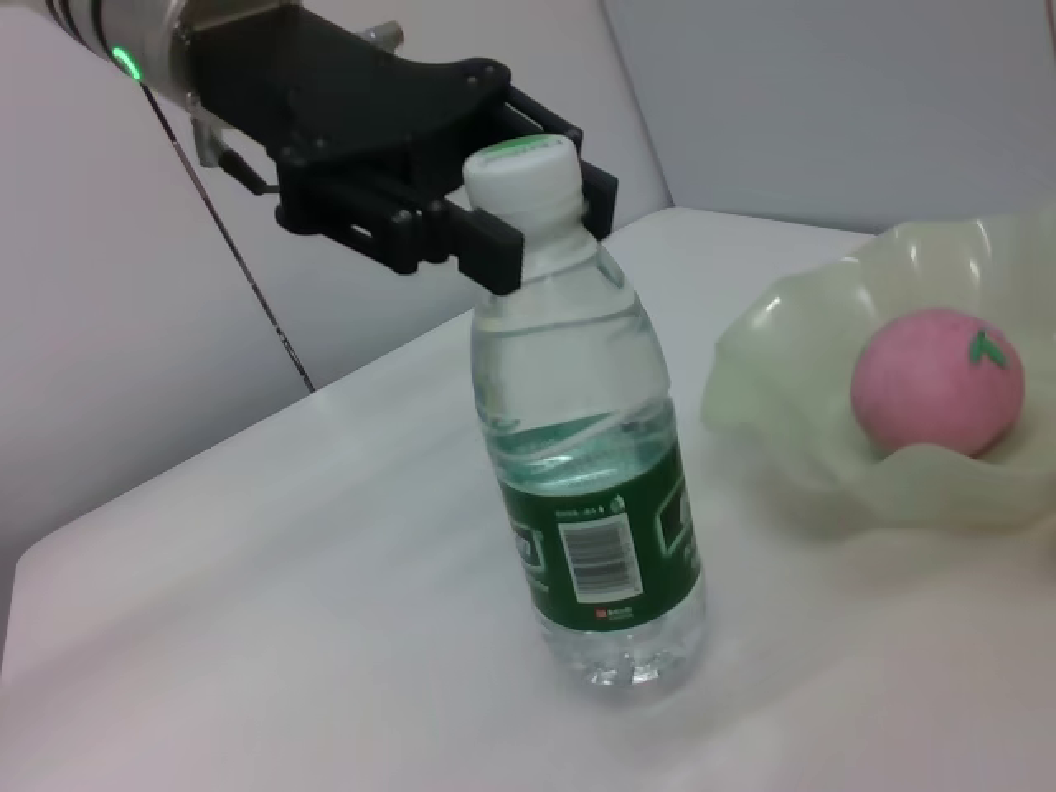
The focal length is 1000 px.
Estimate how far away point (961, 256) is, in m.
0.493
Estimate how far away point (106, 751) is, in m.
0.474
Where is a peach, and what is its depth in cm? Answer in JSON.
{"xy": [934, 378], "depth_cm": 39.1}
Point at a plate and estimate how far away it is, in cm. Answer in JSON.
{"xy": [794, 413], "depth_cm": 46.0}
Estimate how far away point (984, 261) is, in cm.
48.7
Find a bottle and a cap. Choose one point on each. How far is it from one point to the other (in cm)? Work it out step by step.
Bottle: at (586, 446), depth ~ 30.4 cm
Cap: at (518, 165), depth ~ 28.3 cm
Offset across the image ~ 8.3 cm
Depth offset = 30.4 - 28.3 = 2.1 cm
Straight-line distance = sqrt(offset across the image**2 + depth offset**2) = sqrt(8.3**2 + 2.1**2) = 8.6 cm
